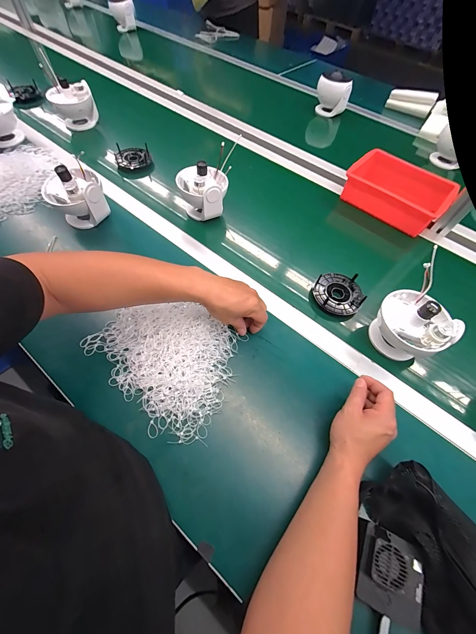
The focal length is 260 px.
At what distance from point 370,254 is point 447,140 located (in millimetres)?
427

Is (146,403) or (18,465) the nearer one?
(18,465)

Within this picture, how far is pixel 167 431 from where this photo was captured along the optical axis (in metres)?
0.39

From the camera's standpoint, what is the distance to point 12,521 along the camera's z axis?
0.18 metres

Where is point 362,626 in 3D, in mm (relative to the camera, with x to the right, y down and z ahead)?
(143, 355, 293)

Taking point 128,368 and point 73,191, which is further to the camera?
point 73,191

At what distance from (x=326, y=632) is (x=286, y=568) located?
0.05 meters

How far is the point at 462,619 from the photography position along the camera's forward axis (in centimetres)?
27.4

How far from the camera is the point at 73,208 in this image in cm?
54.3

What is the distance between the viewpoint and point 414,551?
0.31 metres

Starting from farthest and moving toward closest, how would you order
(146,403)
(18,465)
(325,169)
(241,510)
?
(325,169) → (146,403) → (241,510) → (18,465)

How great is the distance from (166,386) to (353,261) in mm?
698

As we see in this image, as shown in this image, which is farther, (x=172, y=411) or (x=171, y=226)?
(x=171, y=226)

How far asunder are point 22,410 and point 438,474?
0.55 meters

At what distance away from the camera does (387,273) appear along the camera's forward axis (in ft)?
2.51

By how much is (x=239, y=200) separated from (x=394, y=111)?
29.53 inches

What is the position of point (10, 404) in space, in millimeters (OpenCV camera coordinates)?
(-216, 83, 243)

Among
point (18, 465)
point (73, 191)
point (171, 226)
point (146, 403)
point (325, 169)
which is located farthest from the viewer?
point (325, 169)

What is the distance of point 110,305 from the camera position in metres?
0.38

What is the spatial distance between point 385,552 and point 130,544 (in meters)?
0.29

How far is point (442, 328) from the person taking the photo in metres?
0.40

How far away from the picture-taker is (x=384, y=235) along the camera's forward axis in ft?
2.29

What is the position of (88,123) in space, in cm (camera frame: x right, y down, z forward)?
(-48.4, -62.7, 82.6)
